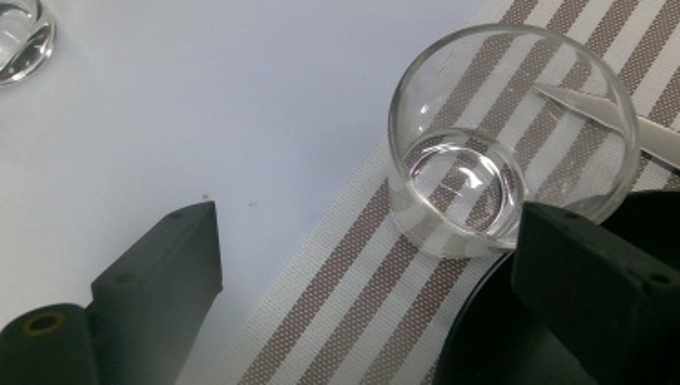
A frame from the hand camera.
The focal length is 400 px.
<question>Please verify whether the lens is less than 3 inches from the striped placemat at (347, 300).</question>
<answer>No.</answer>
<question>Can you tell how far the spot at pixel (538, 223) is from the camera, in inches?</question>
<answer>3.4 inches.</answer>
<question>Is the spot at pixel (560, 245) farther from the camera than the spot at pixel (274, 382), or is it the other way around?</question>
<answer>The spot at pixel (274, 382).</answer>
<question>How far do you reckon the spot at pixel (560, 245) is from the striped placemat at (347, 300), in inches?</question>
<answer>5.0 inches.</answer>
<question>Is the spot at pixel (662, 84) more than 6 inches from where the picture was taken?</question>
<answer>Yes.</answer>
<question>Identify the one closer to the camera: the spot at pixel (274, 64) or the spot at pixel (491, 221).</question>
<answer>The spot at pixel (491, 221).</answer>
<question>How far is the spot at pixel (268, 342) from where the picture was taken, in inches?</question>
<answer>7.5 inches.</answer>
